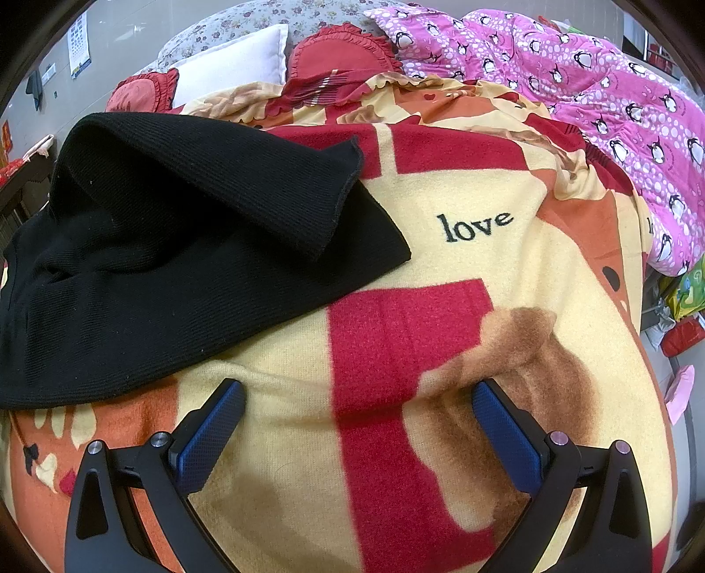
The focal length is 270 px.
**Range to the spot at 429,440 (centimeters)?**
9.6 cm

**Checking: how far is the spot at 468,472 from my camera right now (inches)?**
3.4 in

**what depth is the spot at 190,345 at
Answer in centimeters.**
10.5 cm

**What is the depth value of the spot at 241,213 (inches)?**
3.8 in

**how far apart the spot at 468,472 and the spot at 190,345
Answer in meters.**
0.131 m

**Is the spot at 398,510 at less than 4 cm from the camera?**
no

